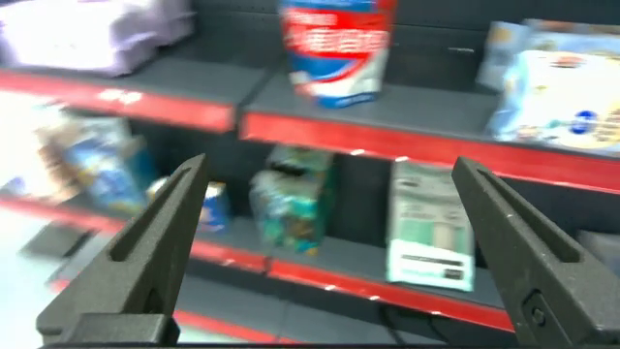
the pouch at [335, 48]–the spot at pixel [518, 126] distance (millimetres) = 256
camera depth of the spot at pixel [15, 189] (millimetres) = 825
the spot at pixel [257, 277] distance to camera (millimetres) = 1039
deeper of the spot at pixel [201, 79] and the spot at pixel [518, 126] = spot at pixel [201, 79]
